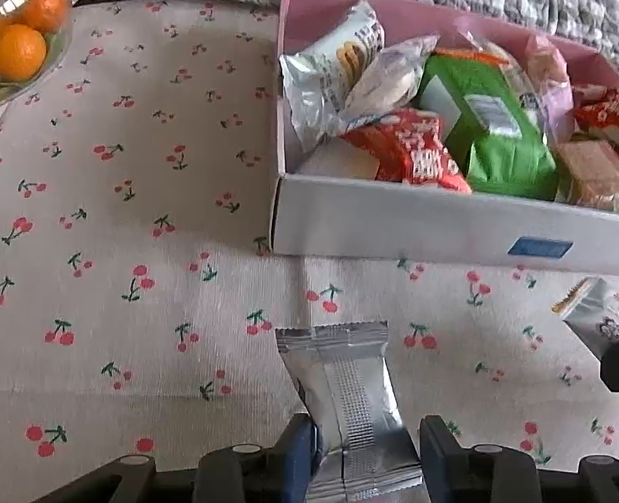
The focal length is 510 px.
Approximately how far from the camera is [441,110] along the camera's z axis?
25.5 cm

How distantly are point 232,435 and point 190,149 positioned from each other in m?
0.154

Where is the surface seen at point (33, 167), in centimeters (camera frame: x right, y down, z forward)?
(-15.3, -5.0, 25.0)

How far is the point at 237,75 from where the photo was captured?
0.308 meters

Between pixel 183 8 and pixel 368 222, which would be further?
pixel 183 8

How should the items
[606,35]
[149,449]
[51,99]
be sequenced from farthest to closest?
[606,35]
[51,99]
[149,449]

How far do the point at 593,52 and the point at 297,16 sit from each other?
0.752 feet

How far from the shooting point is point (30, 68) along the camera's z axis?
0.283 metres

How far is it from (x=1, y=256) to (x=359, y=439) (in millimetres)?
187

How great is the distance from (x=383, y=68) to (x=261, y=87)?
0.308ft

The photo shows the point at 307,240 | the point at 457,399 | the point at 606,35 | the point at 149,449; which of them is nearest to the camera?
the point at 149,449

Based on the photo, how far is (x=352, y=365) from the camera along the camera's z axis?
0.144 m

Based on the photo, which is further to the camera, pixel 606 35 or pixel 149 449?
pixel 606 35

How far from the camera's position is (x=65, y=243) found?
0.727 feet

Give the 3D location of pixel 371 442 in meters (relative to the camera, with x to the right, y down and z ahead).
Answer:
(0.017, 0.053, 0.136)

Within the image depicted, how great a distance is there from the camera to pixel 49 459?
16.1 cm

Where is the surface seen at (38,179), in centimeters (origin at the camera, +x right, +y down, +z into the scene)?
(-14.5, -4.1, 24.5)

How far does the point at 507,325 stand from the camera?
215 mm

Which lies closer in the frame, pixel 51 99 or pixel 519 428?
pixel 519 428

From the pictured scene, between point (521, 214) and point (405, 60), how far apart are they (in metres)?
0.096

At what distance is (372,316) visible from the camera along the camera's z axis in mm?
211

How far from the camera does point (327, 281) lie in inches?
8.69
